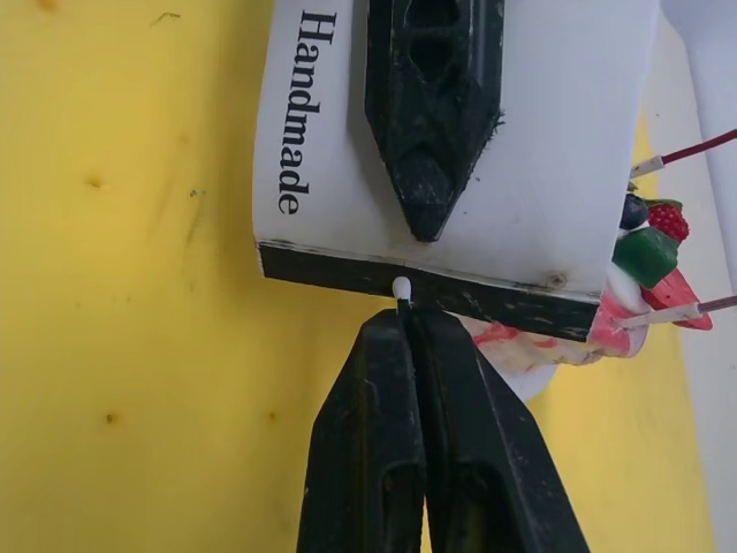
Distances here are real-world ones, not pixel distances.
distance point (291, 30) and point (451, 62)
4 cm

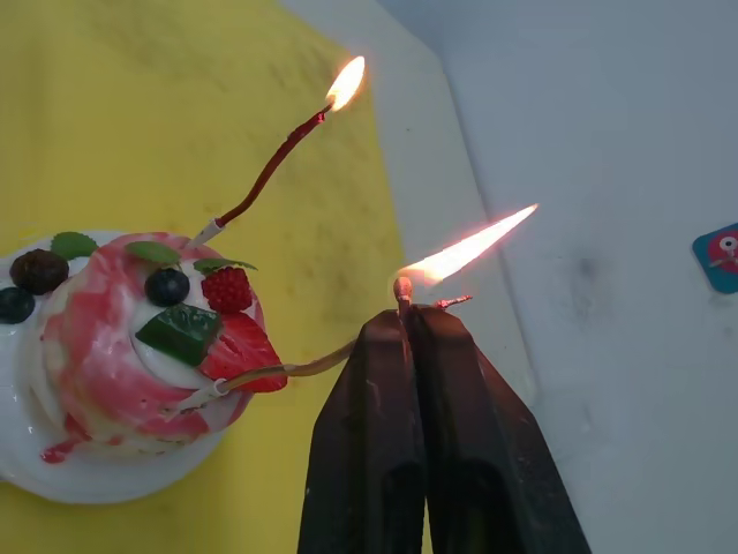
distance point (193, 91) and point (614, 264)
51 cm

